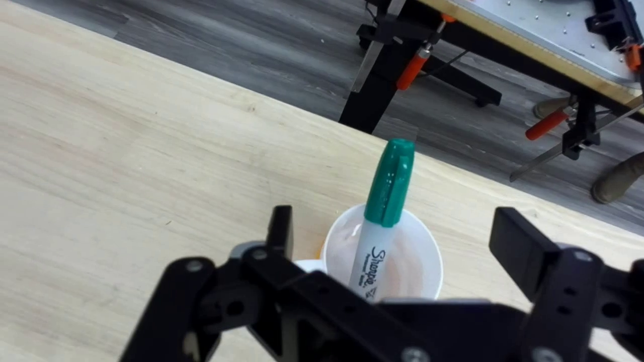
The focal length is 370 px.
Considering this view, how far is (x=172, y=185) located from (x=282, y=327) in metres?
0.224

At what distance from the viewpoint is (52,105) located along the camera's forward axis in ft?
0.981

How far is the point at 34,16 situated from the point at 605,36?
0.648 m

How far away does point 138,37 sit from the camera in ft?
4.612

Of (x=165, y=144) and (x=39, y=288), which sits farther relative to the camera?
(x=165, y=144)

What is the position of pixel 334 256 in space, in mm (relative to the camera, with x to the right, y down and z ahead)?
(6, 43, 213)

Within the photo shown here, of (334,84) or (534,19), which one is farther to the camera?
(334,84)

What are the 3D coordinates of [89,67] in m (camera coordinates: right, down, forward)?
(-0.203, -0.099, 0.320)

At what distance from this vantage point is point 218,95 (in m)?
0.335

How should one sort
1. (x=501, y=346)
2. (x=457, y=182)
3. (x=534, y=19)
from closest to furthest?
(x=501, y=346) < (x=457, y=182) < (x=534, y=19)

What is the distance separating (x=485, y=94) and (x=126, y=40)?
144.7cm

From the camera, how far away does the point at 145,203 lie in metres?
0.282

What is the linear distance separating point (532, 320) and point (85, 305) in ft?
0.883

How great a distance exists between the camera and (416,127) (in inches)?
59.32

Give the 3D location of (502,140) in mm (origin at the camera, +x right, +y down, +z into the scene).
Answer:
(761, -176, 1569)

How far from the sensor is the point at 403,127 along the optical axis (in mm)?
1495

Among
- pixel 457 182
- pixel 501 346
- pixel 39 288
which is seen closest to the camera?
pixel 501 346

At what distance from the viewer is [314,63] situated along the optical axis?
60.41 inches

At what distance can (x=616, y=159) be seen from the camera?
165.9 centimetres

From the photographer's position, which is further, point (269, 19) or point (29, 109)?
point (269, 19)

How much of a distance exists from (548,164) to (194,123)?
1.647 meters

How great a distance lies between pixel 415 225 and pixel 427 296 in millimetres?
42

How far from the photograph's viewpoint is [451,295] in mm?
300
